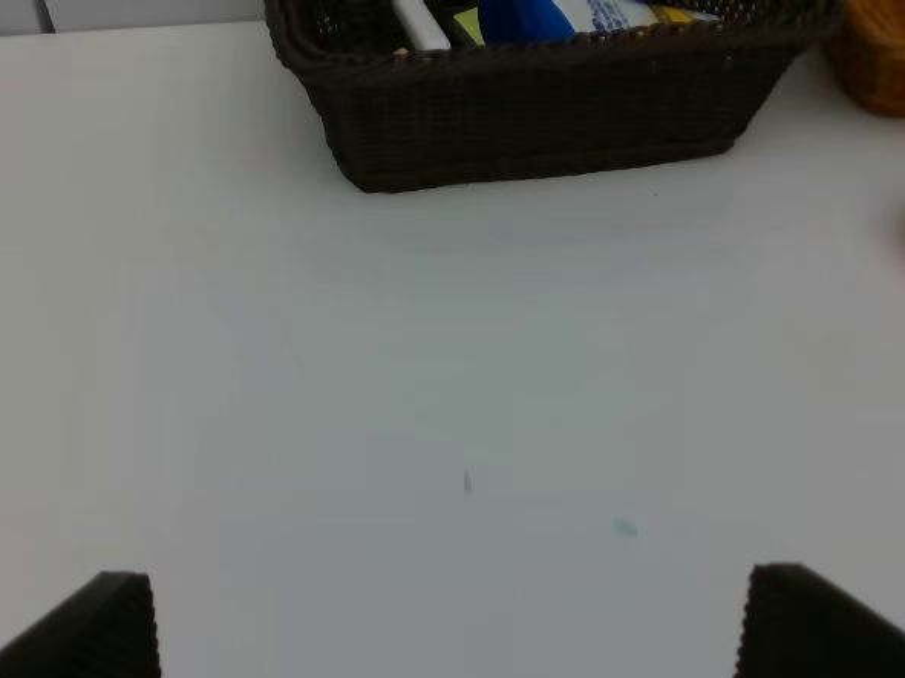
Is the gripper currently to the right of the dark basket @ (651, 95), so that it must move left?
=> nope
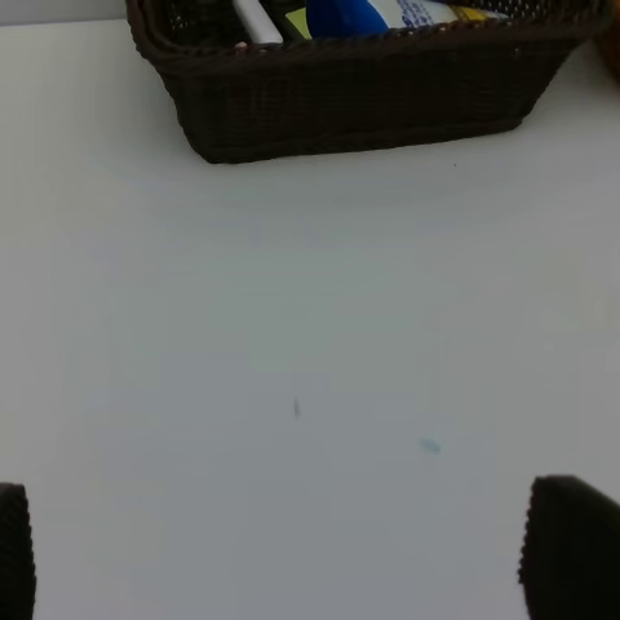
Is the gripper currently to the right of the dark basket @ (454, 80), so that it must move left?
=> nope
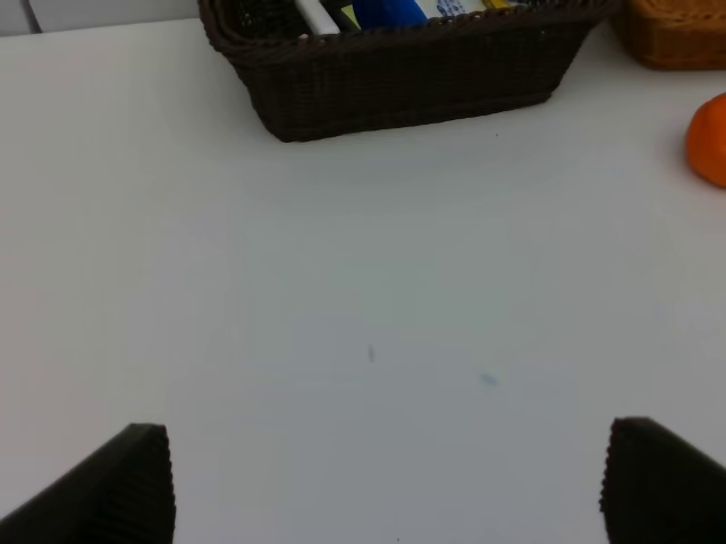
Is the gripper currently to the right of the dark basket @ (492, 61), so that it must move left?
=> nope
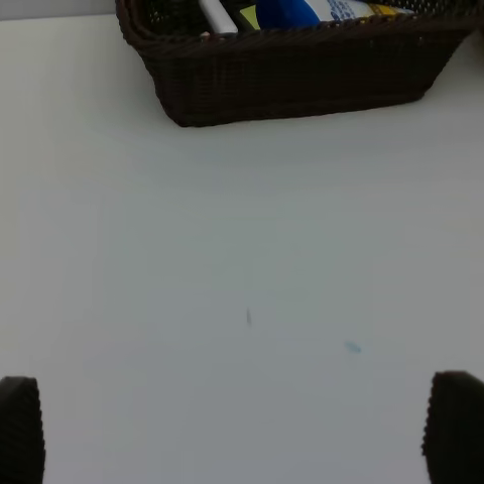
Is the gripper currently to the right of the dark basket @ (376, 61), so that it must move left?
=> nope
